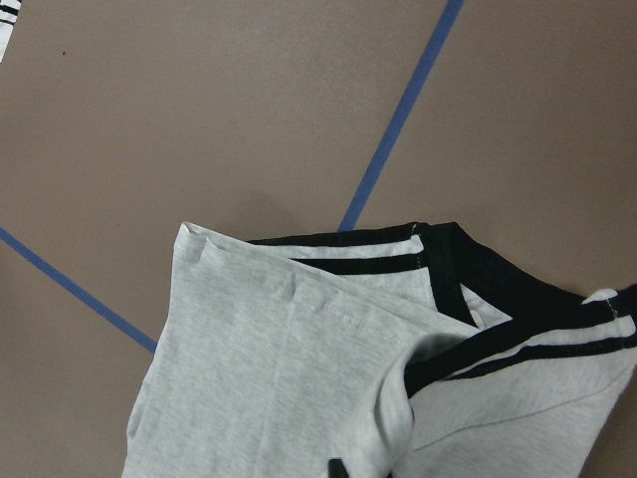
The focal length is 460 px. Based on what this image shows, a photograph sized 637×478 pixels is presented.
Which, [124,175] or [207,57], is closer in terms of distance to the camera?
[207,57]

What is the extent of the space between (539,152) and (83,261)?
380 mm

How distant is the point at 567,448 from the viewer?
0.26 m

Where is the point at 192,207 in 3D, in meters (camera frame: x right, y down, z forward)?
(-0.104, -0.024, 0.375)

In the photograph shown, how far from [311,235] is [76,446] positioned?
0.959 feet

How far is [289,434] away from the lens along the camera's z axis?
0.33 meters

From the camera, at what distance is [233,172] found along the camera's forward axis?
362 mm

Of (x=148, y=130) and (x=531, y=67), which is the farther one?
(x=148, y=130)

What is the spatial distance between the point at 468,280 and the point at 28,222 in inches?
15.92

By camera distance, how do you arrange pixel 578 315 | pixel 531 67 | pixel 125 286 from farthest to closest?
1. pixel 125 286
2. pixel 531 67
3. pixel 578 315

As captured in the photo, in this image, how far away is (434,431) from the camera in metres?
0.27

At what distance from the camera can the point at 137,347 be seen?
1.280ft

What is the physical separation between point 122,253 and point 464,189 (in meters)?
0.29

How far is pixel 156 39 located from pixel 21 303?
0.916 ft

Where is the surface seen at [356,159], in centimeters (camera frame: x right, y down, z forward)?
(2.6, -5.5, 32.6)

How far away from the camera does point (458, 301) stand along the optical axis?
29.7cm

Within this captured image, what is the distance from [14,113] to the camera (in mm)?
452

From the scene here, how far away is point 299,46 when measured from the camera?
1.134 ft

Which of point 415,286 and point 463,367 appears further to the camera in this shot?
point 415,286

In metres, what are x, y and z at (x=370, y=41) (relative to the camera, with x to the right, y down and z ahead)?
(0.036, -0.139, 0.326)

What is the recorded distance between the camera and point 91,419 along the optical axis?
0.41m

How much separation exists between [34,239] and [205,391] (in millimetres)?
231

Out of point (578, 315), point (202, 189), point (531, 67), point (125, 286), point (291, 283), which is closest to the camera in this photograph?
point (578, 315)
